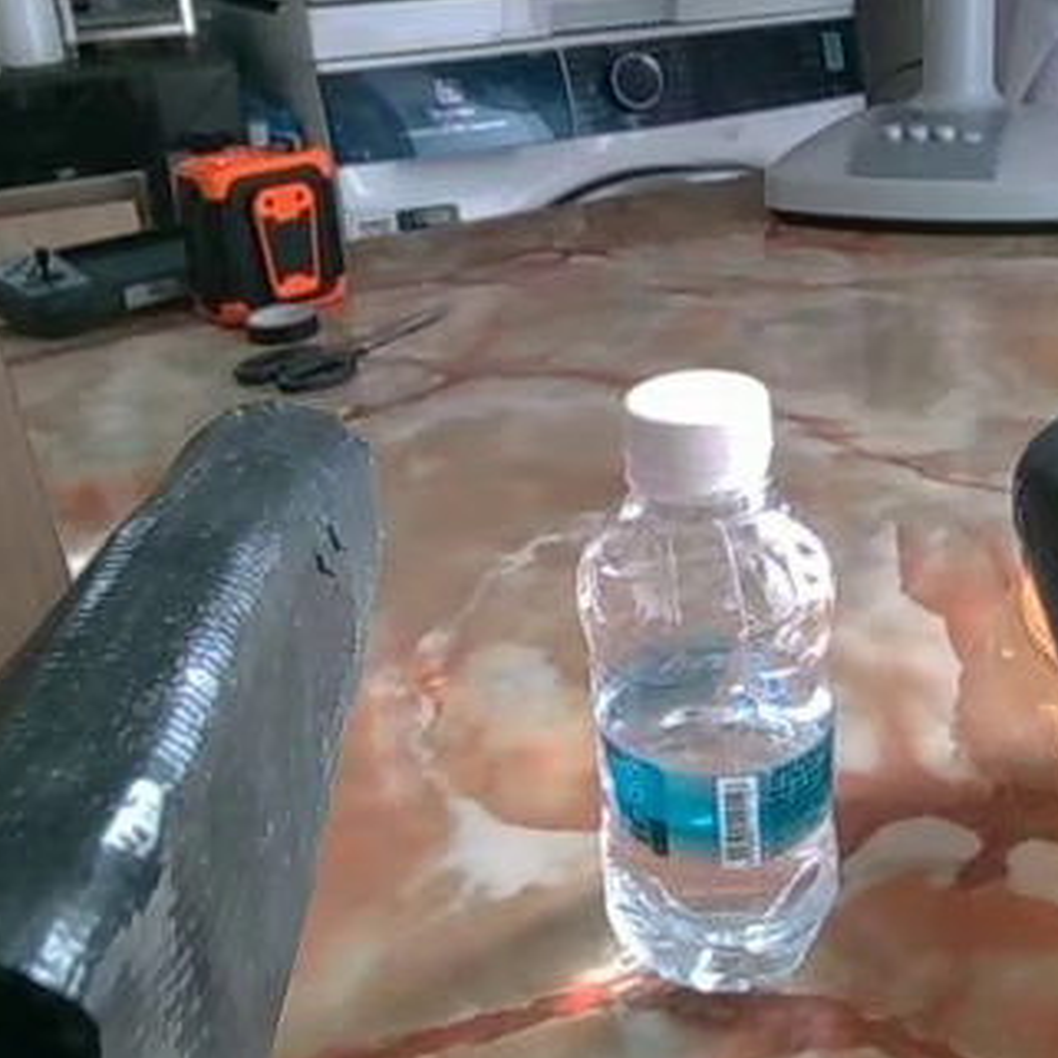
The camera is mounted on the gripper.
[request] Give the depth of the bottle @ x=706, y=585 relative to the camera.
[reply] 25.8cm.
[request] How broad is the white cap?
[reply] 2.8cm.
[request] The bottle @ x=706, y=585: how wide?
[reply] 4.7cm.
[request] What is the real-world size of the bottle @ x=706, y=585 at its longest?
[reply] 13.2cm.
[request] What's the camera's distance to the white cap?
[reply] 25.0cm.
